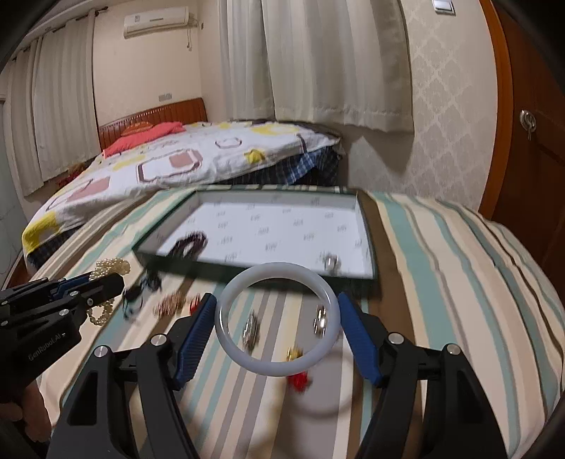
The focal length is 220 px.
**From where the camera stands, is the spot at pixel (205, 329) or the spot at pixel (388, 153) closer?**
spot at pixel (205, 329)

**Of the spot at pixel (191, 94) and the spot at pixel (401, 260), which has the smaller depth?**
spot at pixel (401, 260)

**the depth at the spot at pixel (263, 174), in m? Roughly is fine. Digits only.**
0.85

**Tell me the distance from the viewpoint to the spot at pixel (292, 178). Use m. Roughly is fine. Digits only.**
0.89

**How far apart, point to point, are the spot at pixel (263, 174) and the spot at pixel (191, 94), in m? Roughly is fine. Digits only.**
2.32

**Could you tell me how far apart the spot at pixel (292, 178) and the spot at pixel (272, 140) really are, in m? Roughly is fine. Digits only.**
0.19

